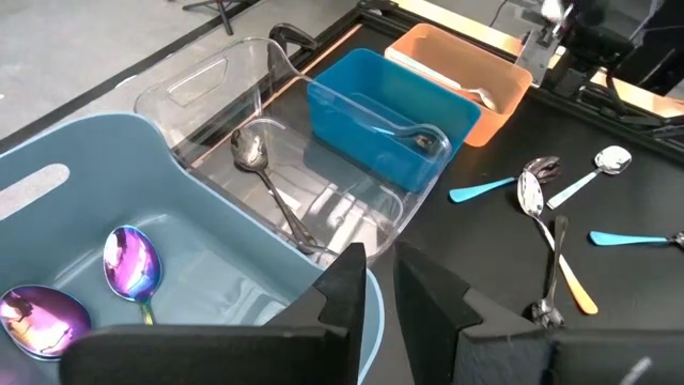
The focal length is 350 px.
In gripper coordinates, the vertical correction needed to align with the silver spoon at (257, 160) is 4.3 cm down.
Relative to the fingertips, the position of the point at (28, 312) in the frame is lower.
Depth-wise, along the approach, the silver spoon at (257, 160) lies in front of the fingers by 29.2 cm.
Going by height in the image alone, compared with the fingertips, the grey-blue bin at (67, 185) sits higher.
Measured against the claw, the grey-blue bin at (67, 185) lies left.
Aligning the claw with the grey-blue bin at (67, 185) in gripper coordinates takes 22.8 cm left and 2.8 cm down.
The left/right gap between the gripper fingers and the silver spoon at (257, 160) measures 11.3 cm left.
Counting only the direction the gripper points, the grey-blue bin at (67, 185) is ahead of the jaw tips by 15.7 cm.
